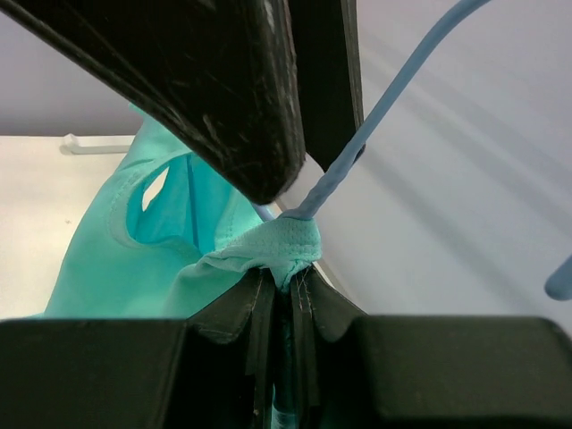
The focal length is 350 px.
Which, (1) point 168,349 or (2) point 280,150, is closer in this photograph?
(1) point 168,349

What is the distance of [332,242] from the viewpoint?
2.423 feet

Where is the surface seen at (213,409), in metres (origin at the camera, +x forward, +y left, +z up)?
(0.047, 0.009, -0.026)

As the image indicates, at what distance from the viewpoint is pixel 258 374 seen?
0.230 ft

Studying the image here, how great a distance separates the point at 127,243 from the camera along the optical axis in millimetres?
191

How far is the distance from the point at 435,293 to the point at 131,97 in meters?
0.59

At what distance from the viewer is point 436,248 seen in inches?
22.25

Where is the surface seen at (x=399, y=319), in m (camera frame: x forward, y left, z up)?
(0.034, -0.011, -0.010)

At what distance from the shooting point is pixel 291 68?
6.4 centimetres

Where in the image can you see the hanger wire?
(384,99)

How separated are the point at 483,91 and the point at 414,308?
1.177 feet

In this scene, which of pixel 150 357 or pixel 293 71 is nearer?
pixel 150 357

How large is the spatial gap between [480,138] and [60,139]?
73.5 centimetres

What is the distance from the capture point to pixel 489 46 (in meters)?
0.48

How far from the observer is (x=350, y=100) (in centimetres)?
10.4

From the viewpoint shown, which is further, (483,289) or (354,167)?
(354,167)

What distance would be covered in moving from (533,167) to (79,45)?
1.747 ft

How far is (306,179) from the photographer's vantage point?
801mm
